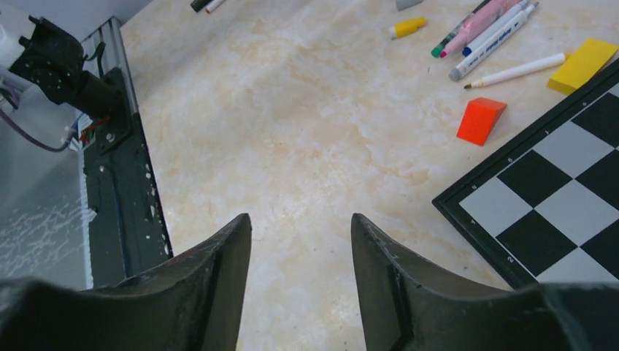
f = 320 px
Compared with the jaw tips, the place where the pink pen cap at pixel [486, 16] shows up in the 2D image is higher.
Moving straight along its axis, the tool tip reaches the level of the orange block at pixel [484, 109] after 141 mm.
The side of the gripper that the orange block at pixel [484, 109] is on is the right.
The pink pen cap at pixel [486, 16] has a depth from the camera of 313 mm.
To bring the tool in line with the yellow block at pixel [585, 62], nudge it right.
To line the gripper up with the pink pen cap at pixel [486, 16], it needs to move 182 mm to the right.
